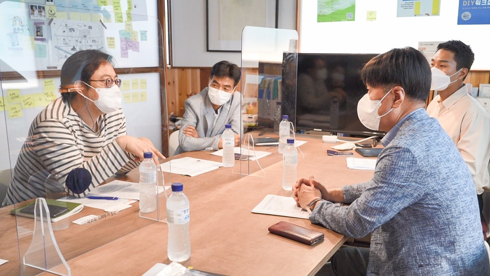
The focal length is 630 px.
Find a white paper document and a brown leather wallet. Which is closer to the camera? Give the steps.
White paper document: at (120, 190), depth ~ 224.6 cm
Brown leather wallet: at (296, 233), depth ~ 202.5 cm
Compare the depths: 202.5 < 224.6
Answer: brown leather wallet
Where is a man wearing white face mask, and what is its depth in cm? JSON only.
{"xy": [212, 111], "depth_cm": 345.1}
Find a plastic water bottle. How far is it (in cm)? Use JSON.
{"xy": [178, 224], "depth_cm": 189.1}
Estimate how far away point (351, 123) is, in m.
3.464
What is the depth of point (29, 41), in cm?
181.8
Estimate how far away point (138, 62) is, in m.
2.162
